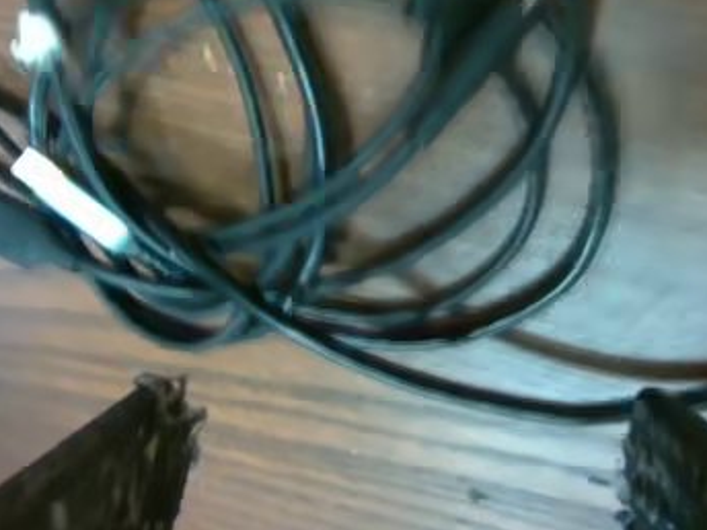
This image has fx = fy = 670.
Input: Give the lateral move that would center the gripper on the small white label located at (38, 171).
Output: left by 10.7 centimetres
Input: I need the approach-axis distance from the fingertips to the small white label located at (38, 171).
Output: roughly 9.7 centimetres
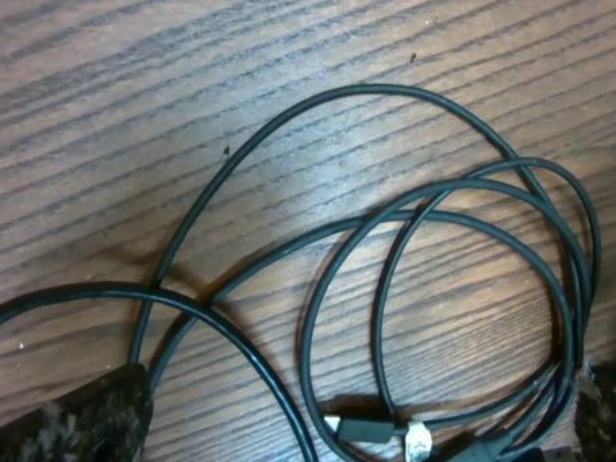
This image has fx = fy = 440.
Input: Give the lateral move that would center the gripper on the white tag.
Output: right by 2.0 centimetres
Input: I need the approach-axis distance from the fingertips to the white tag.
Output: roughly 5.4 centimetres
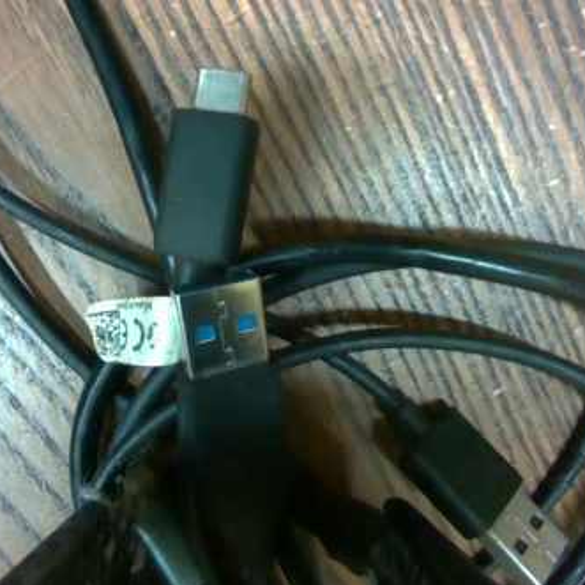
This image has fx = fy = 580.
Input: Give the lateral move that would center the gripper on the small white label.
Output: left by 2.0 centimetres
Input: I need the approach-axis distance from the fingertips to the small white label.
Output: roughly 1.1 centimetres
